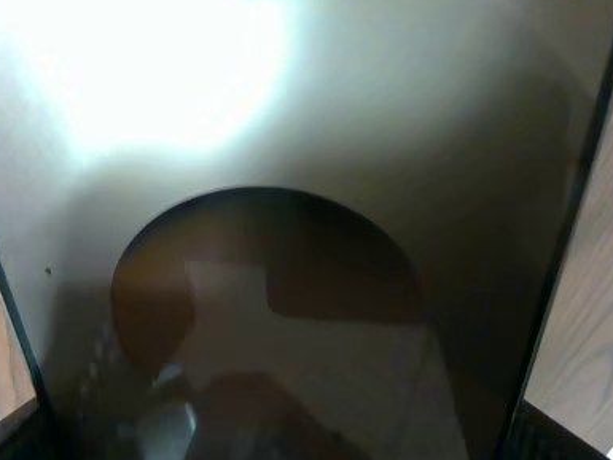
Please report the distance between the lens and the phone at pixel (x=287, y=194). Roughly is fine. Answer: About 7 centimeters.
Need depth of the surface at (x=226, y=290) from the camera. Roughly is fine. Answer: About 8 centimeters.
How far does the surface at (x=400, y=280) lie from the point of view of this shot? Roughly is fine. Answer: About 8 centimeters.
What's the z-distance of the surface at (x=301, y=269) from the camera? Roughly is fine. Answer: About 8 centimeters.
